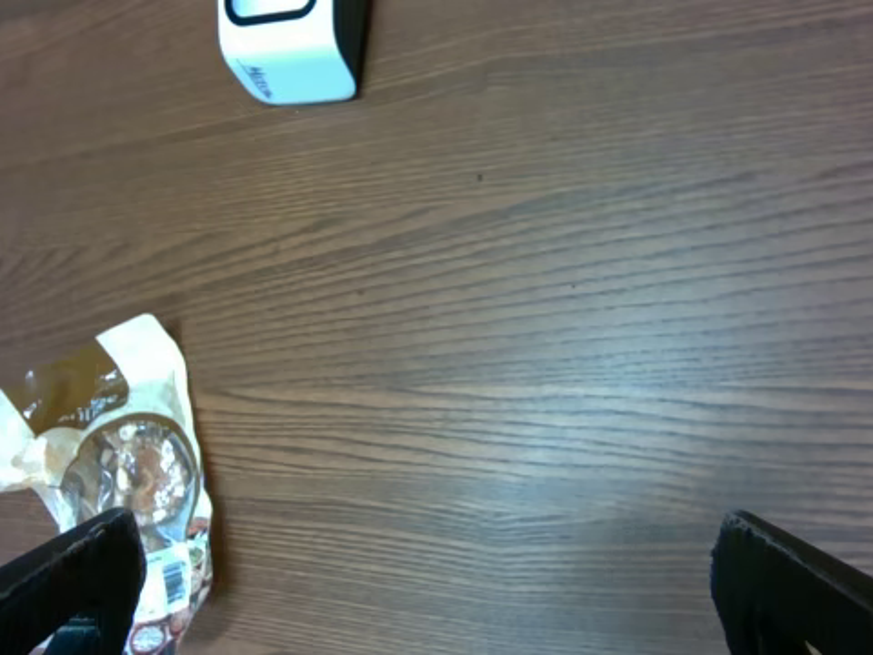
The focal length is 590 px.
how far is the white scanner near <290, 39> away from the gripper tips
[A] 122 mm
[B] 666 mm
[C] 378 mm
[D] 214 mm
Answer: C
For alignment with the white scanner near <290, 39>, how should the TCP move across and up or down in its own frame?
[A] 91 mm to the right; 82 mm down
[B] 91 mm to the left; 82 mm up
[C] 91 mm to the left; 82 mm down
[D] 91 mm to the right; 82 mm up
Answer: B
